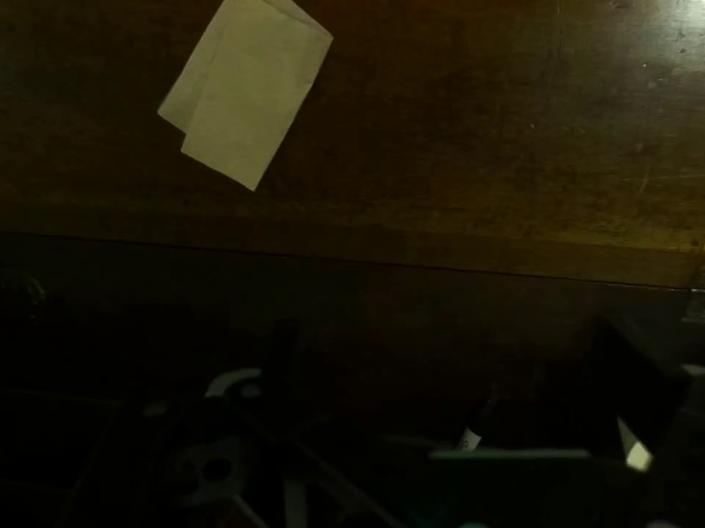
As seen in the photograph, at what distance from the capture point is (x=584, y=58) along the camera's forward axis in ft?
1.532

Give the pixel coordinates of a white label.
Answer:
[471, 440]

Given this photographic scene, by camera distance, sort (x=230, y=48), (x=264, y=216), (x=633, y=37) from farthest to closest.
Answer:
(x=264, y=216) → (x=230, y=48) → (x=633, y=37)

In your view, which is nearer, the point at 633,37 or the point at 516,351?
the point at 633,37

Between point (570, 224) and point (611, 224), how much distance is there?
37mm

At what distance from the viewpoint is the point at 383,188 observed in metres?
0.541

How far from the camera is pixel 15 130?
58.4 cm

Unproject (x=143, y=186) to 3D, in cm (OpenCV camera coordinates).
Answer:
(-22.7, -8.4, 58.5)

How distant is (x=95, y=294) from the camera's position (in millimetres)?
649

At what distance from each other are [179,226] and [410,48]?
0.307 metres

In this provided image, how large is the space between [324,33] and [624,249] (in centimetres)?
35.1

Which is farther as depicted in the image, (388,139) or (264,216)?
(264,216)

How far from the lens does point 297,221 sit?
56.9cm

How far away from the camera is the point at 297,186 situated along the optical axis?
0.555 m

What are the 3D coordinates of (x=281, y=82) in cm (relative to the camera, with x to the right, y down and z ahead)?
(-6.8, -17.4, 51.7)

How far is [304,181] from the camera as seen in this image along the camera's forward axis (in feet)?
1.810

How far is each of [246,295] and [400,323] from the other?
0.178 metres

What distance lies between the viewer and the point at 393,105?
51.0cm
